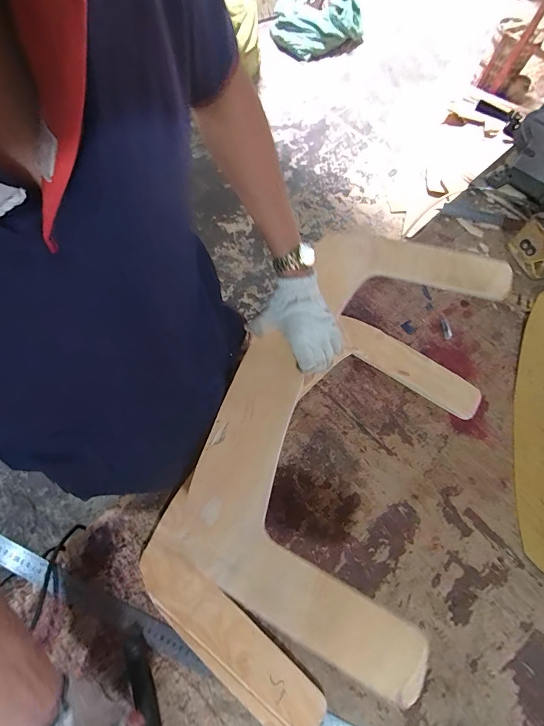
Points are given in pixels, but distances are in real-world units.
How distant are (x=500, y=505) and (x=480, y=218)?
663 mm

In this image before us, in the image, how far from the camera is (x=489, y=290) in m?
0.565

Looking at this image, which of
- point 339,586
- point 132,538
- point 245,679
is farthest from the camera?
point 132,538

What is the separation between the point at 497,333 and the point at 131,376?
70.5cm

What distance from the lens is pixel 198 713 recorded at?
0.464 metres

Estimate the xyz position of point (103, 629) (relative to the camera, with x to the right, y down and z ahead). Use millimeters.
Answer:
(-231, 364, 490)

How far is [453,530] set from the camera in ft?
1.897

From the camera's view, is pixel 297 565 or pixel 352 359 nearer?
pixel 297 565

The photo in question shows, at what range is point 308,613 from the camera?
417 mm

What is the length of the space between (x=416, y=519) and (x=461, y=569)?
91mm

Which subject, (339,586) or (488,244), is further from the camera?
(488,244)

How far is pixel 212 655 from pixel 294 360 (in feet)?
1.375

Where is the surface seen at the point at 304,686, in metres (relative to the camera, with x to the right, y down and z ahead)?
(0.043, 0.430, 0.476)

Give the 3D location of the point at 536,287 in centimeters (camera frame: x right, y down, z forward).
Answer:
(56.8, -16.2, 76.9)

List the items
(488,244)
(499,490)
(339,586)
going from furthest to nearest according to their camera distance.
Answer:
(488,244), (499,490), (339,586)

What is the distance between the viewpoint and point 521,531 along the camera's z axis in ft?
1.907

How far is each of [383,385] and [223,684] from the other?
511 mm

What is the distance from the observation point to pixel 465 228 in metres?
0.860

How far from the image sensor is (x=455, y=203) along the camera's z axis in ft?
2.954

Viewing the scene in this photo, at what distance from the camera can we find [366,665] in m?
0.392

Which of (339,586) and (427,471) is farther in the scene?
(427,471)

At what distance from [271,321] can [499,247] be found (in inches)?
24.42

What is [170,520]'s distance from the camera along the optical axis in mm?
546
